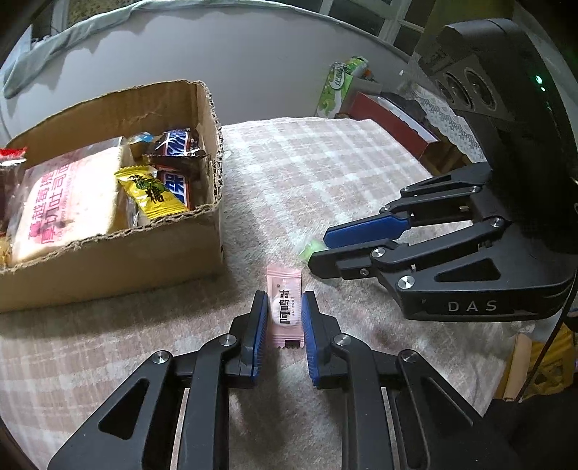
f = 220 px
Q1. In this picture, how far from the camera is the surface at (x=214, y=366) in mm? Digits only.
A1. 63

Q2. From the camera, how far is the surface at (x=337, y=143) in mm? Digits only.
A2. 247

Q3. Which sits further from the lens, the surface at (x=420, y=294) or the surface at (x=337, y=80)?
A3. surface at (x=337, y=80)

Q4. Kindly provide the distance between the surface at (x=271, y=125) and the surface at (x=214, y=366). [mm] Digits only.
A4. 248

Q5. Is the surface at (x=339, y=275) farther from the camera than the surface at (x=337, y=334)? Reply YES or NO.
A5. YES

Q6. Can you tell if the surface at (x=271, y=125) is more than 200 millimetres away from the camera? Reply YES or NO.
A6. YES

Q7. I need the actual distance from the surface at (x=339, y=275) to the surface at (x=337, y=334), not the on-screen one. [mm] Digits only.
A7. 49

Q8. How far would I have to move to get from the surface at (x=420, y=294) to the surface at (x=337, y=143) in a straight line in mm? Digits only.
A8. 226

